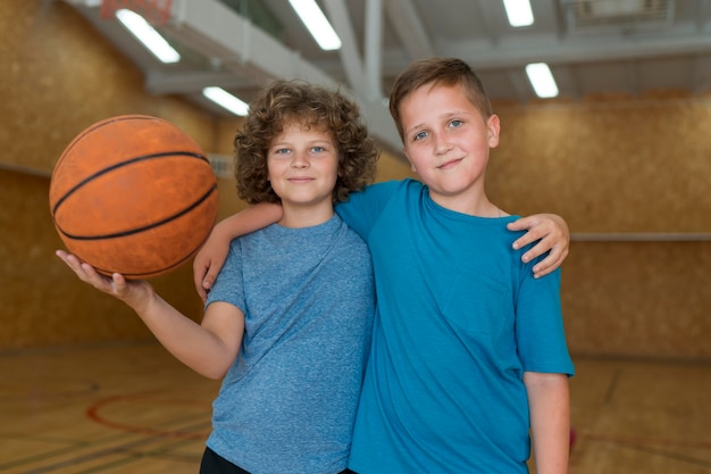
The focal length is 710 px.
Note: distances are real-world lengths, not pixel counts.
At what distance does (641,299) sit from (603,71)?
11.5 ft

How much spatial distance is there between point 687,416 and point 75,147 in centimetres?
566

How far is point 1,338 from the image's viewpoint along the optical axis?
8297 mm

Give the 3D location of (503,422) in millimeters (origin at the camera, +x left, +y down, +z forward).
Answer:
(-286, 357, 1370)

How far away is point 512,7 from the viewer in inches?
327

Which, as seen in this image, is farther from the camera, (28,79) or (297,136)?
(28,79)

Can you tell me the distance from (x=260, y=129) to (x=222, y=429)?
652 millimetres

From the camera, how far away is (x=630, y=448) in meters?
4.40

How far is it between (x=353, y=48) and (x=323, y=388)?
5855mm

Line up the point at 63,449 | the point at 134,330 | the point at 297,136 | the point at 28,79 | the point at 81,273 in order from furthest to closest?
the point at 134,330
the point at 28,79
the point at 63,449
the point at 297,136
the point at 81,273

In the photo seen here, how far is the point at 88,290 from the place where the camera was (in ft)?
32.1

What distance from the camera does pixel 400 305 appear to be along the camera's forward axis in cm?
143

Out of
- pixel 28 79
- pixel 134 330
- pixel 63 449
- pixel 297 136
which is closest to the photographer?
pixel 297 136

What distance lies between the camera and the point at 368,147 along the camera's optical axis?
5.63 feet

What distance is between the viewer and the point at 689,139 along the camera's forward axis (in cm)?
1068

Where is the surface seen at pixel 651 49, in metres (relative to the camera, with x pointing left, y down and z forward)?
(-3.59, -2.27, 8.62)

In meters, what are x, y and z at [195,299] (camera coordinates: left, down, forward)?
(2.75, 1.07, 12.23)

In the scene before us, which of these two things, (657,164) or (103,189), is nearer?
(103,189)

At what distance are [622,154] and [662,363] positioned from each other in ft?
10.5

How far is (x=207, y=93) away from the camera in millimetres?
11219

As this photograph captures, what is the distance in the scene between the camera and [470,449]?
1356 millimetres

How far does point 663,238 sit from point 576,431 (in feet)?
22.0
